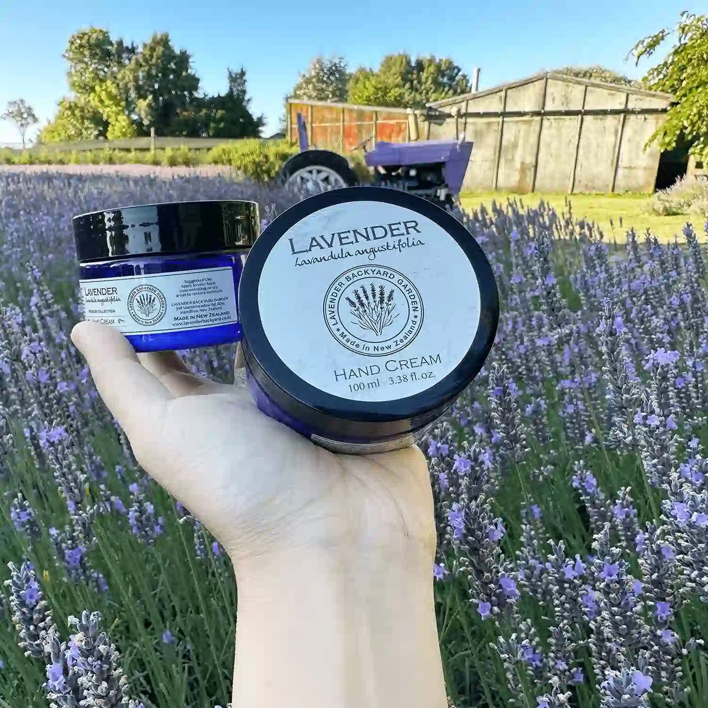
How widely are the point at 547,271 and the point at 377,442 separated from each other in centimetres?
116

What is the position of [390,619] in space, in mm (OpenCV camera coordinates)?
(47, 345, 847)

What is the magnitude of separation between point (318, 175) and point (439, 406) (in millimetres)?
7700

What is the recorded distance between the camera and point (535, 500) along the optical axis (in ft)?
5.91

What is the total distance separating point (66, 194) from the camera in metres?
6.06

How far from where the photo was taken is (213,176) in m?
9.18

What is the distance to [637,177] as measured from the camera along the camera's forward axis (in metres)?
14.1

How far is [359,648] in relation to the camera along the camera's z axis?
0.81 m

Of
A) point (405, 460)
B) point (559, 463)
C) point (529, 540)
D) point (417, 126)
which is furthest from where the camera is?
point (417, 126)

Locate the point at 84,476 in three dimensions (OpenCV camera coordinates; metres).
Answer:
(-0.67, 0.30, 1.61)

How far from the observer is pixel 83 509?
1531 mm

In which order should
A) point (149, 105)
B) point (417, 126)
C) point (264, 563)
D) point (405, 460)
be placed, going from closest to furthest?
1. point (264, 563)
2. point (405, 460)
3. point (417, 126)
4. point (149, 105)

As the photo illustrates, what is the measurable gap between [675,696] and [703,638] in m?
0.42

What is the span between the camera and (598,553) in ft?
3.42

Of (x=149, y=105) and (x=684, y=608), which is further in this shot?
(x=149, y=105)

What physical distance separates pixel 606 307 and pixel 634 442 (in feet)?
1.09

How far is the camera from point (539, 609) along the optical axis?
1.47m

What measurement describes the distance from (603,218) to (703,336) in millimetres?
7133

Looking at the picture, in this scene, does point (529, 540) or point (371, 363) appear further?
point (529, 540)

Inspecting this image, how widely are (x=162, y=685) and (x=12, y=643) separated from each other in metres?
0.44

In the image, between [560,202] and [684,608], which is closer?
[684,608]

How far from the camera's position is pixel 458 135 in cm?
1361

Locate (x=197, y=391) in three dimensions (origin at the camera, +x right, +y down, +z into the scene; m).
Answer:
(-0.28, 0.07, 1.17)
